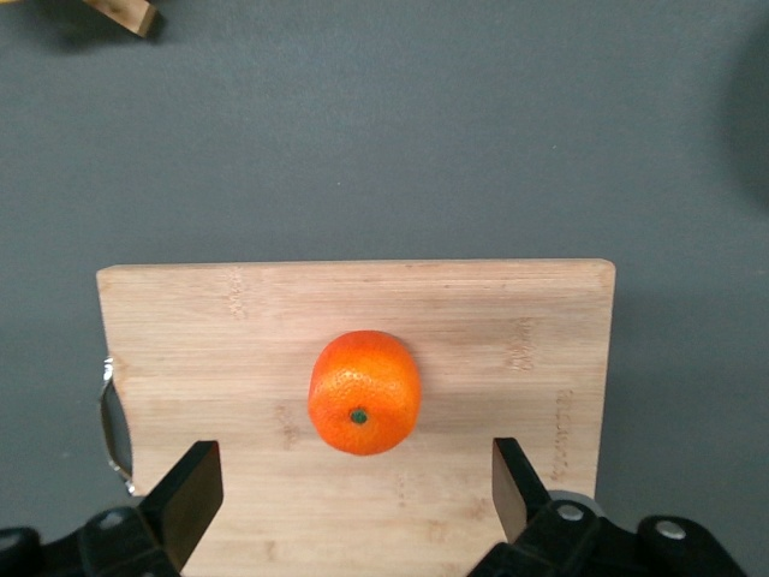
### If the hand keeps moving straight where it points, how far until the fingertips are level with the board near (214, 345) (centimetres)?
approximately 14 cm

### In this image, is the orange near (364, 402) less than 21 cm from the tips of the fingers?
yes

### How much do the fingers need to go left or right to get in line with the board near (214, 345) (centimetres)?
left by 10 cm

